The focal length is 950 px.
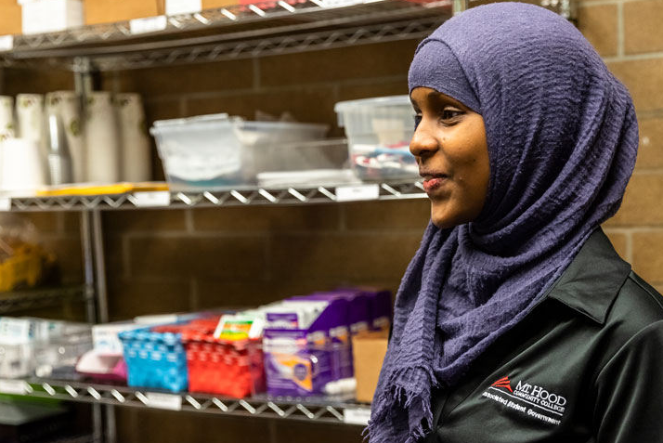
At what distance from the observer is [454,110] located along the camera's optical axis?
4.47ft

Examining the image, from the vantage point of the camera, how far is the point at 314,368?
216 cm

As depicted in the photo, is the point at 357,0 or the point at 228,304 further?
the point at 228,304

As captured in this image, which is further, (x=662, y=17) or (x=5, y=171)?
(x=5, y=171)

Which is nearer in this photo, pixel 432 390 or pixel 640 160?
pixel 432 390

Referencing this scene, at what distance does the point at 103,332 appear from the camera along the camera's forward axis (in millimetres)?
2551

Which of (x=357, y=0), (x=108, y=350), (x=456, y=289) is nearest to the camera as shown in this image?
(x=456, y=289)

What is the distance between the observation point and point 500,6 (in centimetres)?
135

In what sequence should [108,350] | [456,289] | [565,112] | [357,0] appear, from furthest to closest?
1. [108,350]
2. [357,0]
3. [456,289]
4. [565,112]

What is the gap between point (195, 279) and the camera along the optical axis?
2.99m

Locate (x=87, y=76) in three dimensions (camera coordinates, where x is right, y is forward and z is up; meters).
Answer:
(-0.78, 3.09, 0.47)

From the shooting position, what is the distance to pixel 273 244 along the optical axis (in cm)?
283

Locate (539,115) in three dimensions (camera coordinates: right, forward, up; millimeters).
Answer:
(278, 1270, 142)

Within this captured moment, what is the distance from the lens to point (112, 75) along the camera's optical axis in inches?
122

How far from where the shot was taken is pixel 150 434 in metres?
3.11

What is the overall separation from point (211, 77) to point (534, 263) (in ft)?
5.84

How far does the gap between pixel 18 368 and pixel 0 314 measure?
0.39 metres

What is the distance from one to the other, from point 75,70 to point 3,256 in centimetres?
64

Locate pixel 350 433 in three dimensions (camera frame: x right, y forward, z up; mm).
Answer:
(54, 2709, -604)

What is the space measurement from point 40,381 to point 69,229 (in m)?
0.73

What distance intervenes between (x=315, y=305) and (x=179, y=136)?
545 millimetres

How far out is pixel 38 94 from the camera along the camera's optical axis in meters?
3.24

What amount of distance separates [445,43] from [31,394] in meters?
1.75
